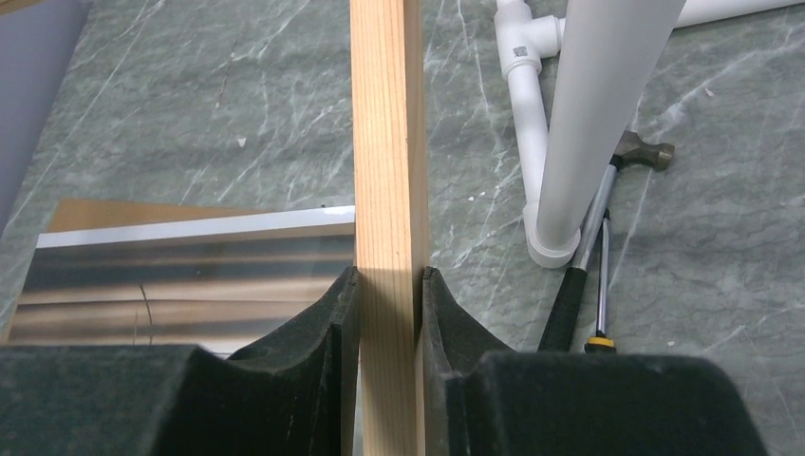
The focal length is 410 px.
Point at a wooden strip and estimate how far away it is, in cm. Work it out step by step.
Position in the image: (392, 249)
Opposite edges: (356, 228), (428, 226)
Apparent size = √((428 - 356)² + (228 - 226)²) = 72 px
Real size ≈ 2.5 cm
Distance = focal length × real size / apparent size = 410 × 2.5 / 72 = 14.2 cm
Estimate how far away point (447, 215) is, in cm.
35.5
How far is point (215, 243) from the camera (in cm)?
40.5
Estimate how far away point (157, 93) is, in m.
0.505
